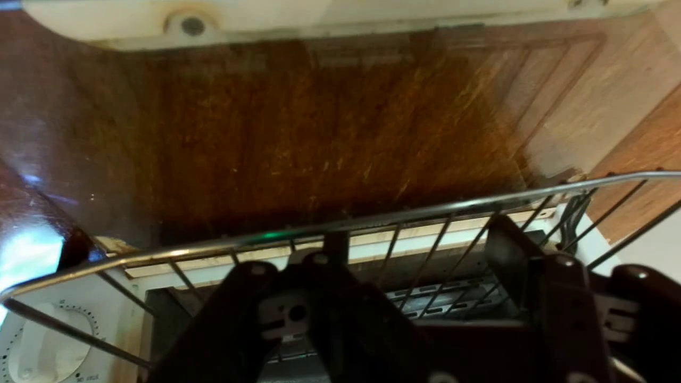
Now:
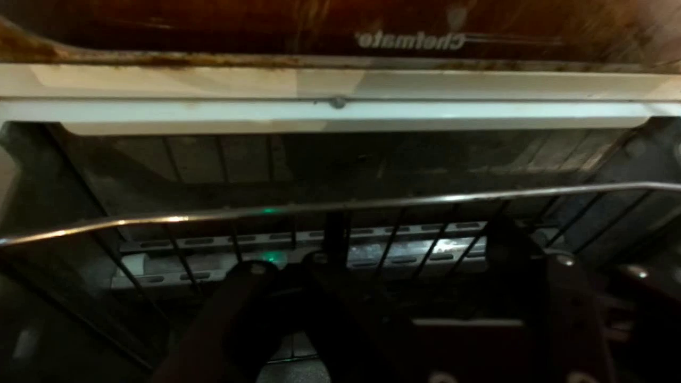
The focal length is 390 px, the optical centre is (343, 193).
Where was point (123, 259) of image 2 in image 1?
hidden
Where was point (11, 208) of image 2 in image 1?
[154, 337]
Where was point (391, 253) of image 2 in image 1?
hidden
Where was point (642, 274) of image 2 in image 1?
on the gripper
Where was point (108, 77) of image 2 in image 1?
[197, 263]
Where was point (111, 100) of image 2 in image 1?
[197, 270]
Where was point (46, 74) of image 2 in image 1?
[166, 267]
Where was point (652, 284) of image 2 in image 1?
on the gripper
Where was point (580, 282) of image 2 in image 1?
on the gripper
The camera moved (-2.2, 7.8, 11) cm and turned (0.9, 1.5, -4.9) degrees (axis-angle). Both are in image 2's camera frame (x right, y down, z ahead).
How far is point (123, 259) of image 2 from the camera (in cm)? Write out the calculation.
In image 1: hidden, so can't triangulate
Depth ≈ 20.8 cm
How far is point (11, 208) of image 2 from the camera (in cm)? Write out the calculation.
In image 1: (154, 337)
Lens distortion: small
Corrected for the turn = (154, 337) rotated by (-0.9, -1.5, 4.9) degrees = (128, 329)
Parallax in y = 329 - 208 = 121 px
Pixels from centre = 329 - 193 = 136 px
Depth = (focal length * move down - pixels from centre * move ahead) / parallax = (390 * 7.8 - 136 * 11) / 121 = (3042 - 1496) / 121 = 1546 / 121 = 12.8 cm
